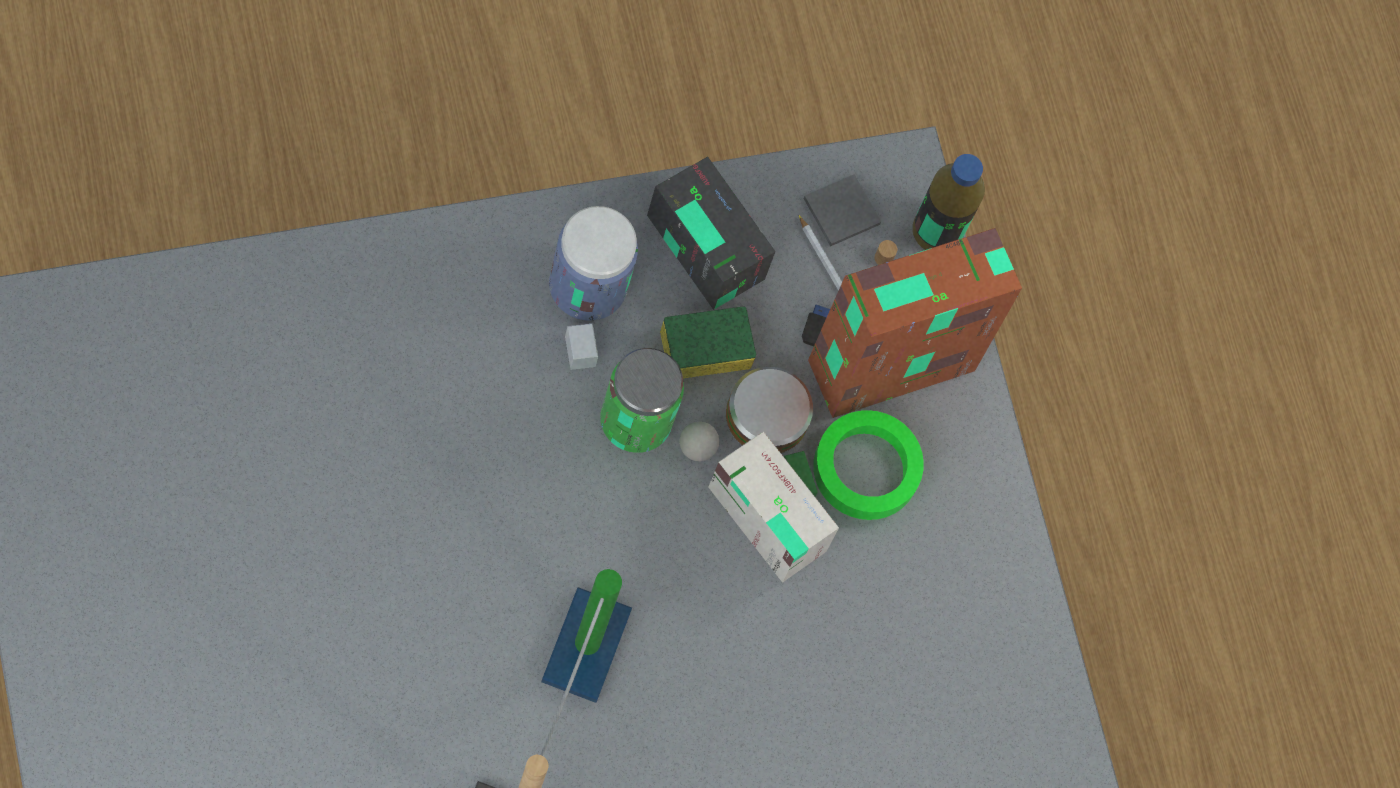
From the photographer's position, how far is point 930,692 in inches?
132.79

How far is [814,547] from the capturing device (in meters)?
3.343

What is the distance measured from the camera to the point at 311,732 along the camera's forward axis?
327.7cm

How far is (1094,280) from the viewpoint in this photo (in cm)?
434.4

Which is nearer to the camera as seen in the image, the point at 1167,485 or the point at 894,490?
the point at 894,490

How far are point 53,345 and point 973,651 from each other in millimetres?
964

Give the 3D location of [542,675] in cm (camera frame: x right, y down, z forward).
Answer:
(-15.4, 27.5, 332.7)

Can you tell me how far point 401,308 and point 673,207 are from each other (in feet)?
0.962

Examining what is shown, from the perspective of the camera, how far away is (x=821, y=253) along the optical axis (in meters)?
3.518

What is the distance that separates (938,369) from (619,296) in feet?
1.085

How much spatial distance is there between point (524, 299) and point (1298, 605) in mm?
1244

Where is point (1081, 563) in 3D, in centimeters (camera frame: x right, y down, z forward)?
(47.1, 20.9, 420.4)

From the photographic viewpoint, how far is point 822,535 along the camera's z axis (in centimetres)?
333.4

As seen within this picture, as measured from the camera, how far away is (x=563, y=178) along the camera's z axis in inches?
169.21

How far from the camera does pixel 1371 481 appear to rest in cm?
429.5
